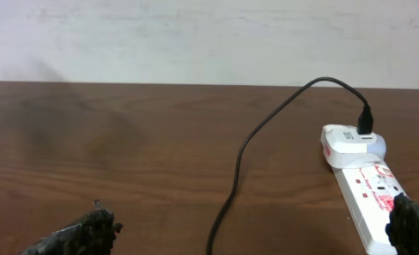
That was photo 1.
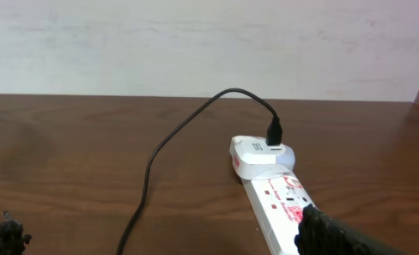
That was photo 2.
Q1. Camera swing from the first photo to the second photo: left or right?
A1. Right

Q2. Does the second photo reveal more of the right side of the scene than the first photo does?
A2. Yes

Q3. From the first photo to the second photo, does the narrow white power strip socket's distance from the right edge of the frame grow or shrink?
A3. Grow

